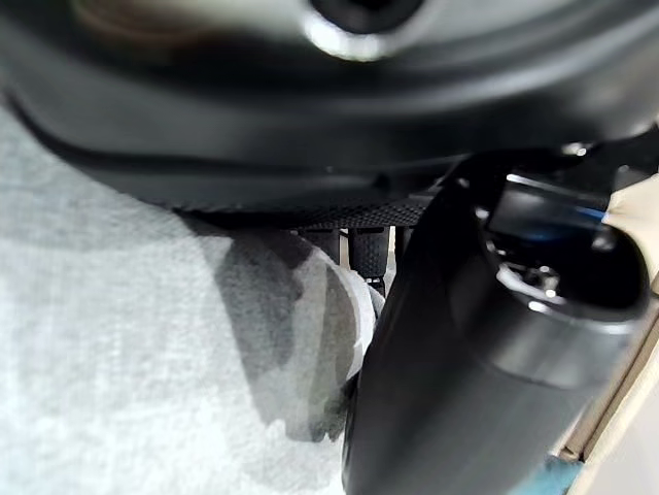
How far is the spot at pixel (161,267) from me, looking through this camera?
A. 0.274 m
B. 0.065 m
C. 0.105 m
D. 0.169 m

B

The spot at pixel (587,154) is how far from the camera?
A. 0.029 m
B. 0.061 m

B

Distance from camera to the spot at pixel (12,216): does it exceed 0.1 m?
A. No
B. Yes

A

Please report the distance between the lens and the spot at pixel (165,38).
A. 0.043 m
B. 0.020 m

A

